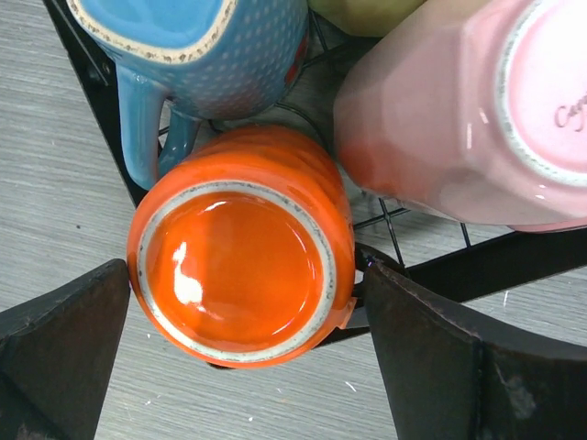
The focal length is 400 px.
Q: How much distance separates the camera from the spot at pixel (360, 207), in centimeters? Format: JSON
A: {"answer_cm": 23.6}
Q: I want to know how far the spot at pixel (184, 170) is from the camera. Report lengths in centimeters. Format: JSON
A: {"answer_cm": 12.6}
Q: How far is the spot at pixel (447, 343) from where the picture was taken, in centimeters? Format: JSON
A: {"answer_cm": 9.0}
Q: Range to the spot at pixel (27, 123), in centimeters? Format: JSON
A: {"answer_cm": 24.3}
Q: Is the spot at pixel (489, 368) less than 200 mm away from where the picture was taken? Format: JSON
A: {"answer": true}
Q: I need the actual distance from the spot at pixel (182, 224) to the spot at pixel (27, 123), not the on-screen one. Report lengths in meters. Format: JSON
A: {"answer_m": 0.188}
